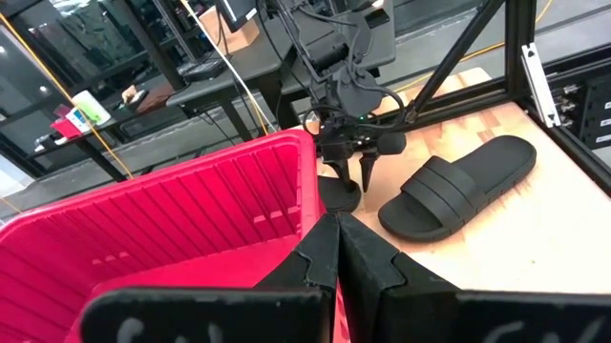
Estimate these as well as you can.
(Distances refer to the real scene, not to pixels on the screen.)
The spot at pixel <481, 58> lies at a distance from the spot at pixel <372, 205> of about 86 in.
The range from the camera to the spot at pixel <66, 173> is 154 in.
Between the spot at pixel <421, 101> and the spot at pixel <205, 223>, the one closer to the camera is the spot at pixel <205, 223>.
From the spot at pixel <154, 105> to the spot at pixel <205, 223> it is 67 in.
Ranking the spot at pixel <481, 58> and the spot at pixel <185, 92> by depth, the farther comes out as the spot at pixel <481, 58>.
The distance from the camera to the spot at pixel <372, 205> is 23 in.
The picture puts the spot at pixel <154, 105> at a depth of 77 in.
